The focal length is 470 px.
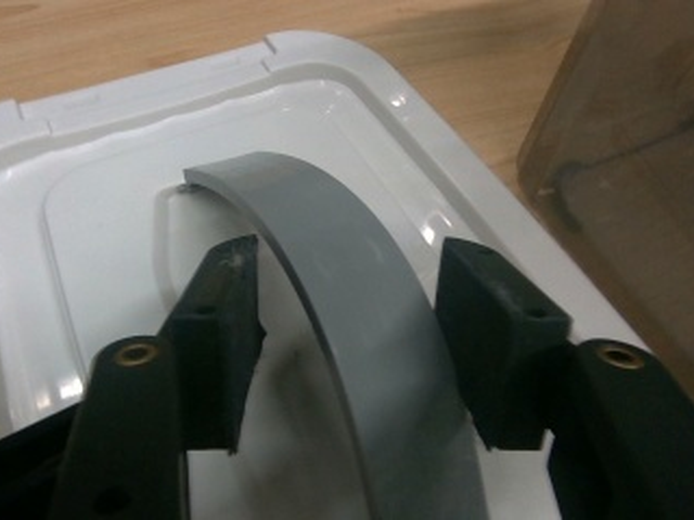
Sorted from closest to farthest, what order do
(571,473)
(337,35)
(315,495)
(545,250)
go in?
(571,473), (315,495), (545,250), (337,35)

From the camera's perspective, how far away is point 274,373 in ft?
0.410

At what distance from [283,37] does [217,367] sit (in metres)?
0.163

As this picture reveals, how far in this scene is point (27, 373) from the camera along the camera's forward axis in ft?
0.383

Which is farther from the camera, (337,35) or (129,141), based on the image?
(337,35)

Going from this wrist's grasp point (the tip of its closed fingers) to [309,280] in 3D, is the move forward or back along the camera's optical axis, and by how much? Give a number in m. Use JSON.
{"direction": "back", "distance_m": 0.029}

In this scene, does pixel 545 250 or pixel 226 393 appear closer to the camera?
pixel 226 393

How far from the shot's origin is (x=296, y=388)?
12.3cm

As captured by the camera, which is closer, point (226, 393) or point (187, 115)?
point (226, 393)

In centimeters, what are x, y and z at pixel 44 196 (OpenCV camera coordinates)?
(-9.9, -2.1, 14.5)

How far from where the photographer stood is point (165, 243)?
5.62 inches

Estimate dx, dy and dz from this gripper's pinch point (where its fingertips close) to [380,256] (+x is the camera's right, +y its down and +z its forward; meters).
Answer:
(0.007, -0.008, -0.019)

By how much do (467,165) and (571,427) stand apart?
118 mm

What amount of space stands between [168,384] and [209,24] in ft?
0.618

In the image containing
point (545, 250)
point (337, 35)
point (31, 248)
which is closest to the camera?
point (31, 248)

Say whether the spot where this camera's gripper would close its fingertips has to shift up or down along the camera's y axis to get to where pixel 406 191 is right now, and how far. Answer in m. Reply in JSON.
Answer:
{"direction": "up", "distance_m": 0.031}

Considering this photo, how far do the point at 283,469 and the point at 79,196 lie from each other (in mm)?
107

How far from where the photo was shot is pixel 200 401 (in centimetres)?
7.2

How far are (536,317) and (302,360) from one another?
0.069 m

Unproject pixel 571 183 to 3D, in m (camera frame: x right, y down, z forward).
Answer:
(0.082, -0.028, 0.179)

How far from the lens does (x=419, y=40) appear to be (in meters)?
0.215

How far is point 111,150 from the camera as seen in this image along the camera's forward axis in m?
0.158

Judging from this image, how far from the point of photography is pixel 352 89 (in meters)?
0.190

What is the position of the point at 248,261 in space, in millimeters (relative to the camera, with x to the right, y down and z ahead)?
(-20, 0, 94)

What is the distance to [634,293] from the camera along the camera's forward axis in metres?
0.158

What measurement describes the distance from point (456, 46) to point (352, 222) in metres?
0.154

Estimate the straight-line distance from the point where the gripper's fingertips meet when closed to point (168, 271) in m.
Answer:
0.059
